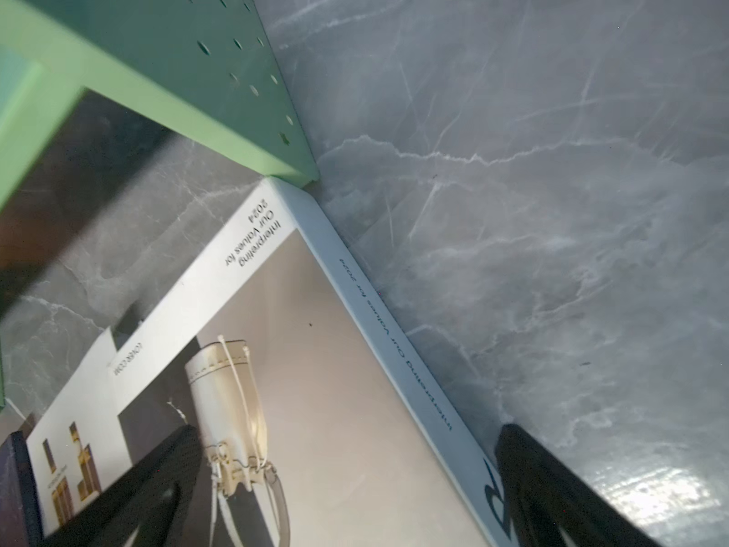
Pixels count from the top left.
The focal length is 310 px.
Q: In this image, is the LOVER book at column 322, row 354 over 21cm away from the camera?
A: No.
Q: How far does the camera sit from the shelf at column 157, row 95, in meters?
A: Roughly 0.091m.
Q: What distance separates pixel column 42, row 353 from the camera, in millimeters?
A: Roughly 320mm.
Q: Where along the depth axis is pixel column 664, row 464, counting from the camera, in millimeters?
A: Roughly 122mm.
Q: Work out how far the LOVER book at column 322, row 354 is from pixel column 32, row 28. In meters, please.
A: Roughly 0.126m.
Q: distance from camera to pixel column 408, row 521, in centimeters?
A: Roughly 12.1cm.
